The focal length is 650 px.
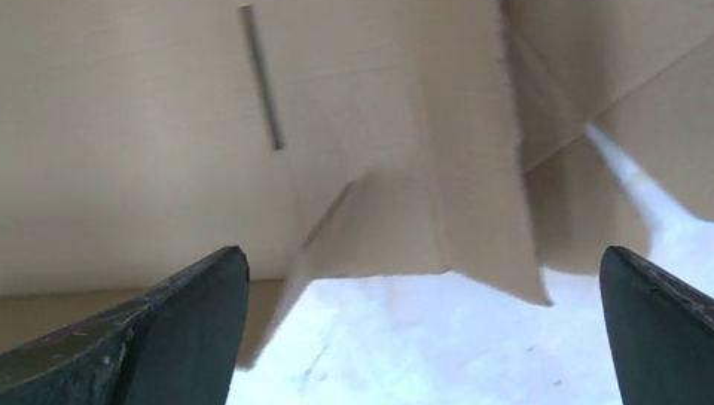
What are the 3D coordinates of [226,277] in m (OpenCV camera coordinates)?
(-0.026, 0.015, 0.136)

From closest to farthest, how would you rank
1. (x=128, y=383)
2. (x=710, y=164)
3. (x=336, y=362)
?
(x=128, y=383) < (x=710, y=164) < (x=336, y=362)

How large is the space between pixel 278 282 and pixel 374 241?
1.97 inches

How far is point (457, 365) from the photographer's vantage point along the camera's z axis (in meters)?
0.278

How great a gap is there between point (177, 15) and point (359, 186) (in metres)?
0.108

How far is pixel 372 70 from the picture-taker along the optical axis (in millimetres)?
256

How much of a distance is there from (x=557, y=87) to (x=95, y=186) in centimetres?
22.4

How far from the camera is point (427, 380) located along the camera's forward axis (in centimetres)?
28.6

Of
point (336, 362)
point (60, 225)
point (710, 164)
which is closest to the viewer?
point (710, 164)

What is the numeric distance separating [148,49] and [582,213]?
0.200m

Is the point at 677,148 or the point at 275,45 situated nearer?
the point at 677,148

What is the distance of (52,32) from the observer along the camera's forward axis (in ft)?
1.026

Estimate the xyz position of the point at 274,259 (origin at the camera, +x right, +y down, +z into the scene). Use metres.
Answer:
(-0.036, 0.025, 0.299)

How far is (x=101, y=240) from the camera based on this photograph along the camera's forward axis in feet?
1.098

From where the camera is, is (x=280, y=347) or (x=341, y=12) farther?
(x=280, y=347)

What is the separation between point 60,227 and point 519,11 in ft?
0.823

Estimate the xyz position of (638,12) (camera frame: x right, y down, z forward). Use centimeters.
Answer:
(9.7, -6.6, 20.9)

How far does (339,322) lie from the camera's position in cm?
29.6

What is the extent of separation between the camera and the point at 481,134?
9.63 inches

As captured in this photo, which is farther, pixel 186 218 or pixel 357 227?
pixel 186 218

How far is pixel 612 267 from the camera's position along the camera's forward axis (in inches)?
5.30

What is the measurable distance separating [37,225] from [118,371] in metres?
0.287

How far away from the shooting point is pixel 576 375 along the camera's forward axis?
25.8 cm
